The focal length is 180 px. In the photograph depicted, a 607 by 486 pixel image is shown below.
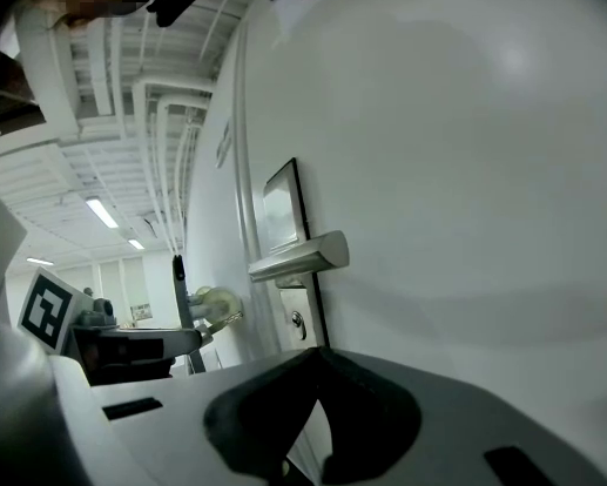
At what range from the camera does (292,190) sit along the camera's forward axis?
20.4 cm

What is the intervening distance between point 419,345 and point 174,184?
2.622 metres

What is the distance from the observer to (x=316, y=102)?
0.174 metres

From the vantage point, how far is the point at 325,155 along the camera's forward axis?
17.0 centimetres

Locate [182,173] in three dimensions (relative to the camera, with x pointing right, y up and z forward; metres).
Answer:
(-1.377, 0.804, 1.793)

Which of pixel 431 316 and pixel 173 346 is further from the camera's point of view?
pixel 173 346

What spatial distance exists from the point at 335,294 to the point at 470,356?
128mm

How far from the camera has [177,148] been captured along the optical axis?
145.3cm

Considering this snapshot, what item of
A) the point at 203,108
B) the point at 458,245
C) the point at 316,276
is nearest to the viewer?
the point at 458,245

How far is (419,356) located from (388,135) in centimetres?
17.3

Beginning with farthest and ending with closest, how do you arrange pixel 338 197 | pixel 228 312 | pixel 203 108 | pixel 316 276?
pixel 203 108, pixel 228 312, pixel 316 276, pixel 338 197

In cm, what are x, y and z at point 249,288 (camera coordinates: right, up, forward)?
(-12.0, -9.8, 37.9)

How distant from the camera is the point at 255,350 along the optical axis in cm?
48.2

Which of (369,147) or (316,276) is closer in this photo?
(369,147)

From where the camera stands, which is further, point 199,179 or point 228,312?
point 199,179

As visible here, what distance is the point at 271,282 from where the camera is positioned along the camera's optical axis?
0.268m

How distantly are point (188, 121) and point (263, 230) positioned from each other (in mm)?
1430

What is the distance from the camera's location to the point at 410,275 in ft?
0.369

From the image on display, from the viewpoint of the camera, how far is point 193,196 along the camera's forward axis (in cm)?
164.7

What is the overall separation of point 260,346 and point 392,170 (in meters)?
0.498

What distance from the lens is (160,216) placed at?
251.4cm

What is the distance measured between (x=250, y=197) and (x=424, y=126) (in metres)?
0.309

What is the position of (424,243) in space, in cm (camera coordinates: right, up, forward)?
(8.1, 0.1, 10.4)
